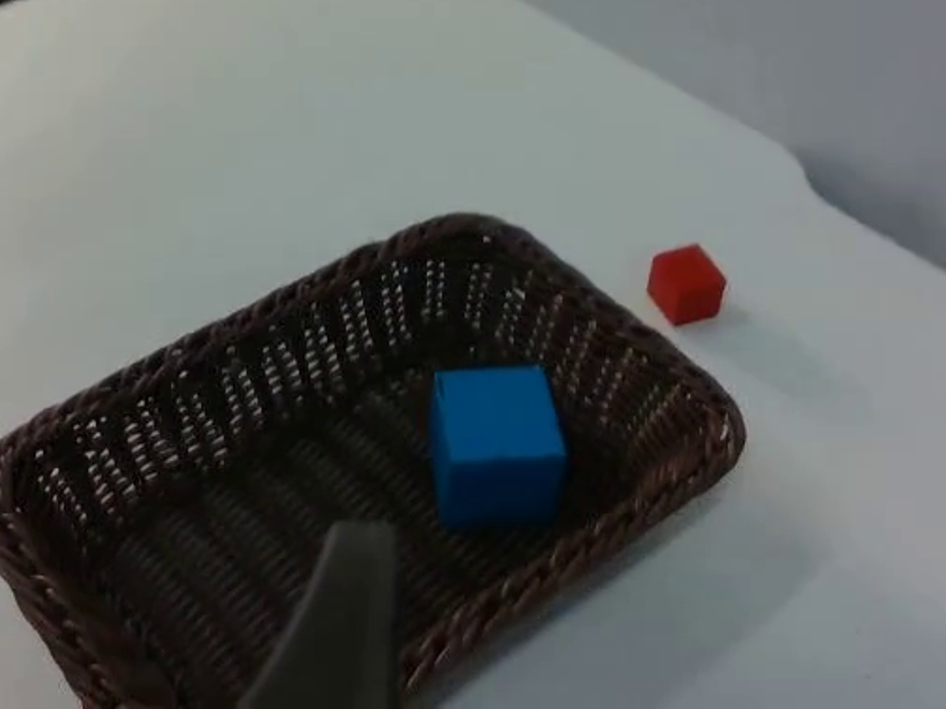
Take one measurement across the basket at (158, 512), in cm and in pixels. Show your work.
Physical span ≈ 29.2 cm
Edge pixels: (50, 648), (646, 327)
Apparent span = √((646 - 50)² + (648 - 327)²) = 677 px
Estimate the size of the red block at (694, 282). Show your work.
Physical span ≈ 4.1 cm
Edge pixels: (649, 295), (723, 275)
Apparent span = √((723 - 649)² + (295 - 275)²) = 77 px
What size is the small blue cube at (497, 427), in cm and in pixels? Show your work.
Physical span ≈ 6.8 cm
Edge pixels: (494, 369), (502, 523)
Apparent span = √((502 - 494)² + (523 - 369)²) = 154 px
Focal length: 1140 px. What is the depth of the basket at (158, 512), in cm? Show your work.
Distance from the camera = focal length × physical span / apparent span = 1140 × 29.2 / 677 = 49.2 cm
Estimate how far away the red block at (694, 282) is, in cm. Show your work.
Distance from the camera = focal length × physical span / apparent span = 1140 × 4.1 / 77 = 60.7 cm
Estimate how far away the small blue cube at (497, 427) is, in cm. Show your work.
Distance from the camera = focal length × physical span / apparent span = 1140 × 6.8 / 154 = 50.3 cm
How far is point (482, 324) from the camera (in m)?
0.594
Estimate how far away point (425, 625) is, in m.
0.485
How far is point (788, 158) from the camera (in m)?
0.735
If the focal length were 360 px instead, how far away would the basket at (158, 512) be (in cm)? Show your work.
Distance from the camera = focal length × physical span / apparent span = 360 × 29.2 / 677 = 15.5 cm
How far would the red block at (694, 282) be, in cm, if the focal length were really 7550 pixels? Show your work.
Distance from the camera = focal length × physical span / apparent span = 7550 × 4.1 / 77 = 402.0 cm
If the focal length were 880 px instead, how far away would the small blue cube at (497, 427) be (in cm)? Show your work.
Distance from the camera = focal length × physical span / apparent span = 880 × 6.8 / 154 = 38.9 cm
